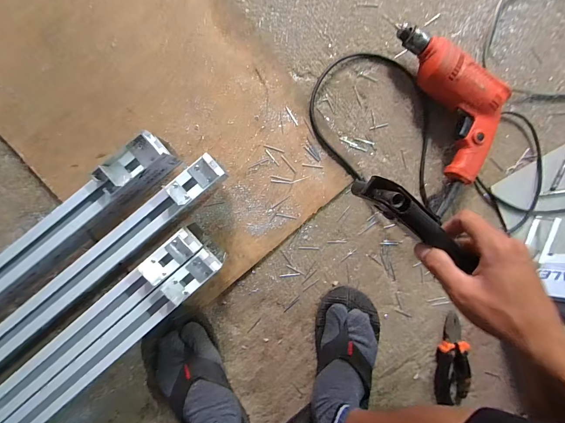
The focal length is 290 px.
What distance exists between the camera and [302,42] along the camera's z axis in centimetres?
47.5

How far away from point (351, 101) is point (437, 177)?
0.204 metres

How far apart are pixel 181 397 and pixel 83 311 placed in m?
0.198

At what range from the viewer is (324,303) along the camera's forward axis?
49.1 centimetres

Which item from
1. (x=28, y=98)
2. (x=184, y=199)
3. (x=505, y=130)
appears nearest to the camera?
(x=184, y=199)

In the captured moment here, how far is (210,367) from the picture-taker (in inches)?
17.75

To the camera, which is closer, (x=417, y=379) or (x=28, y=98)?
(x=28, y=98)

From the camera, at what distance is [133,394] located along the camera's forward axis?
48.9 cm

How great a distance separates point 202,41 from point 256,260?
35.0 cm

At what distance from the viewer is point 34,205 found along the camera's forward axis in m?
0.454

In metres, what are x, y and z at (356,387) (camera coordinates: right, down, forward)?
(0.115, 0.272, 0.453)

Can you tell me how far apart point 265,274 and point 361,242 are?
0.174m

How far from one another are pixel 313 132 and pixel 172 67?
0.237 m

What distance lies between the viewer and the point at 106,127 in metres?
0.448

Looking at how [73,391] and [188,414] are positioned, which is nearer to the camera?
[73,391]

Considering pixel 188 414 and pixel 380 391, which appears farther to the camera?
pixel 380 391

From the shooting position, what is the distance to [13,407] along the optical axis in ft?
1.206

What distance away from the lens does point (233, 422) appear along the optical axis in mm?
434

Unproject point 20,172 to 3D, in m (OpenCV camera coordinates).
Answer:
(-0.396, -0.059, 0.449)

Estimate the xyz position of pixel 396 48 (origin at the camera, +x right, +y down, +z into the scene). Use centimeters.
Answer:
(19.0, -27.1, 48.6)

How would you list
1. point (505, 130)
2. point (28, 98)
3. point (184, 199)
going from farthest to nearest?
point (505, 130) → point (28, 98) → point (184, 199)

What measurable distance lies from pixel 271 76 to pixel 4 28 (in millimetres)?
383

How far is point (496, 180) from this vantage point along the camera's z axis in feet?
1.685
